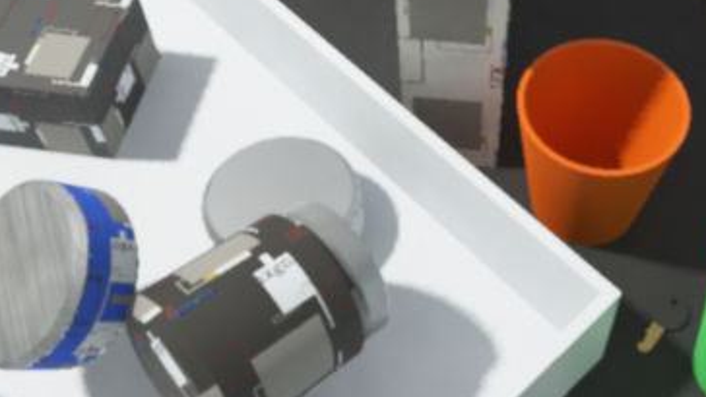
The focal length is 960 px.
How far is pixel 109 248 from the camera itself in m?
0.46

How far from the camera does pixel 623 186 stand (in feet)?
1.57

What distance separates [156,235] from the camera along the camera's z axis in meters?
0.58

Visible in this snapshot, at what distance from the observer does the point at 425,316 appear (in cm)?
53.4

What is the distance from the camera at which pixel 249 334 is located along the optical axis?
1.388ft

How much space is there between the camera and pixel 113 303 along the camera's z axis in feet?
1.50

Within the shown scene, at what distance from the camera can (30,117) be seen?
1.922 ft

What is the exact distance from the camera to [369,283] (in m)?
0.45

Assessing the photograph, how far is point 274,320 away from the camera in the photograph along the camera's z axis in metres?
0.43
